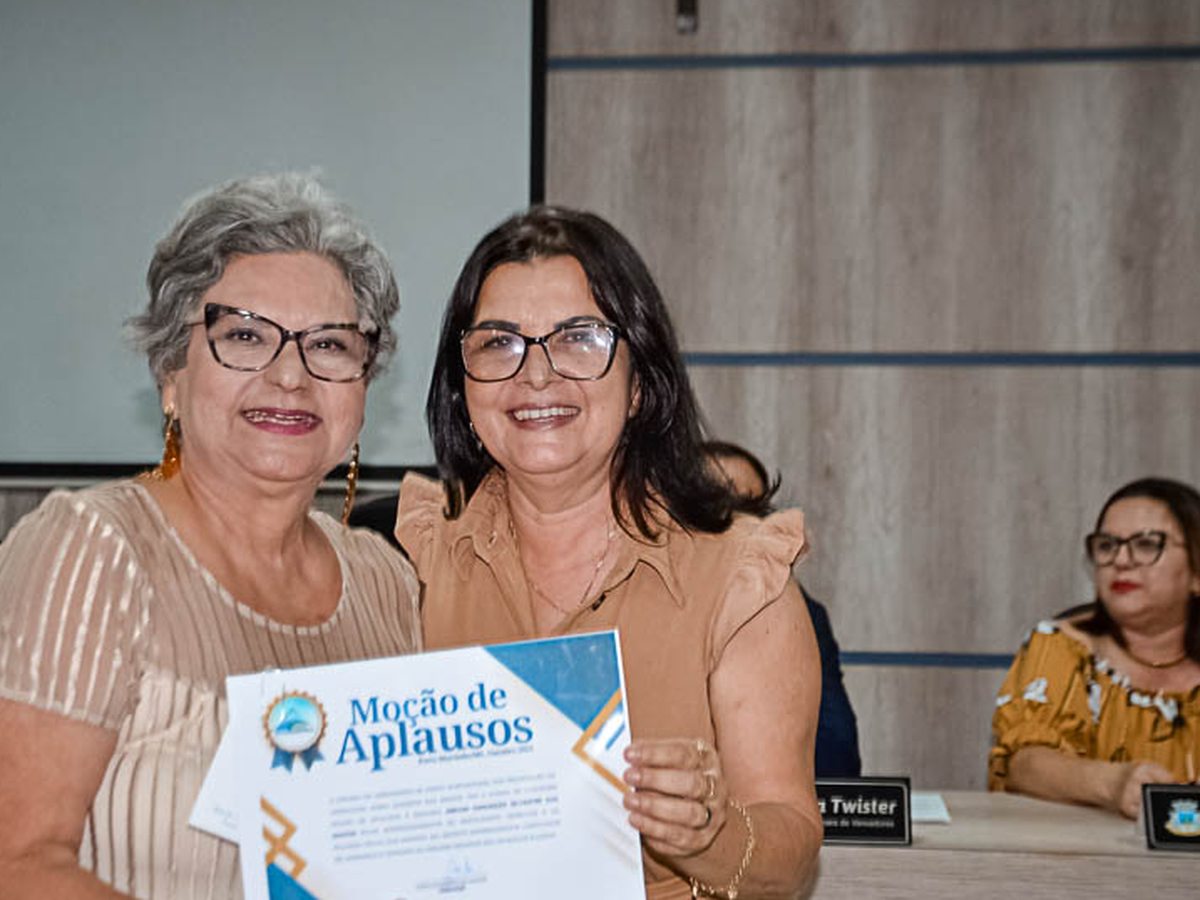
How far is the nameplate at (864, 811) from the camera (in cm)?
201.8
